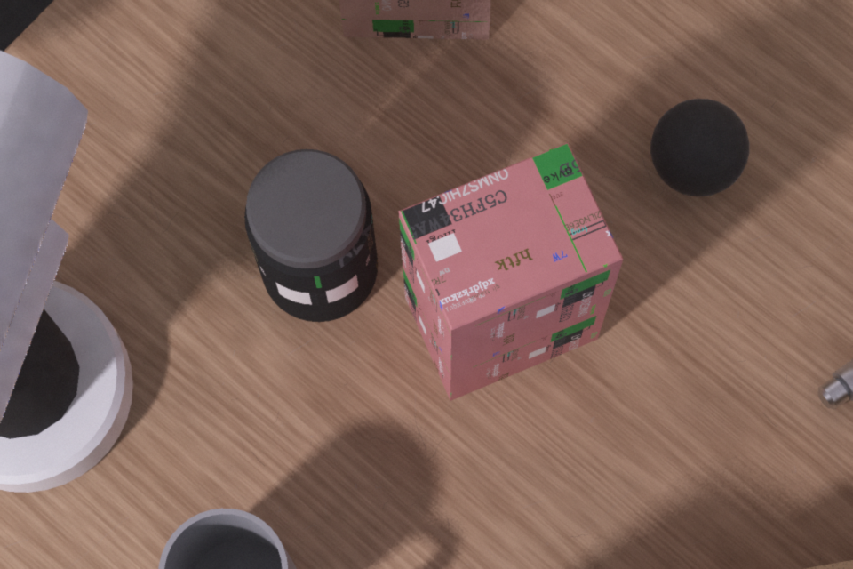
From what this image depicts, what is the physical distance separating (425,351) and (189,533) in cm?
18.6

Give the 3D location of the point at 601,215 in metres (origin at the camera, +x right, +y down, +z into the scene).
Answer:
(0.087, -0.034, 0.933)

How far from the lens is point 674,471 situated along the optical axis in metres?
1.06

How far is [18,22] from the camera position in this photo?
199.9cm

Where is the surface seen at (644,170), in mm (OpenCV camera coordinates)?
(129, -68, 1114)

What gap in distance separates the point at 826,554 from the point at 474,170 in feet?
0.98

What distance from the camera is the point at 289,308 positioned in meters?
1.07

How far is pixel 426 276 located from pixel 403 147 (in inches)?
8.08

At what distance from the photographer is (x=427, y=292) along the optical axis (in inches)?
37.67

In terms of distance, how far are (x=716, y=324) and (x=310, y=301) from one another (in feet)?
0.78

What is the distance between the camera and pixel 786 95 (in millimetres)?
1126

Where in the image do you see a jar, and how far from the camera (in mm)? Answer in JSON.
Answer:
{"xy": [312, 235], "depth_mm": 979}

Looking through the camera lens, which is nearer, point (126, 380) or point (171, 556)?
point (171, 556)

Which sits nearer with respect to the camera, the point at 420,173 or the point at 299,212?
the point at 299,212

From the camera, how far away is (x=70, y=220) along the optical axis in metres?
1.11

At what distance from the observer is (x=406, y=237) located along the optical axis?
950mm

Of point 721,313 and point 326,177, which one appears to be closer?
point 326,177

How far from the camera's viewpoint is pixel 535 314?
3.153 feet
